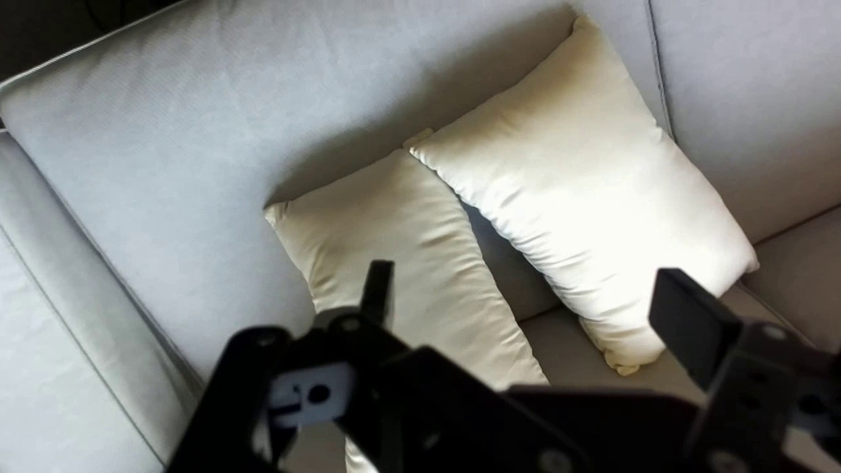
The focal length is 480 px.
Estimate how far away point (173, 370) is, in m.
0.764
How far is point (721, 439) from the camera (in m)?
0.073
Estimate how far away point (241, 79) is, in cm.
64.8
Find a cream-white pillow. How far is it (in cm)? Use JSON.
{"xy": [559, 158], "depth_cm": 57.7}
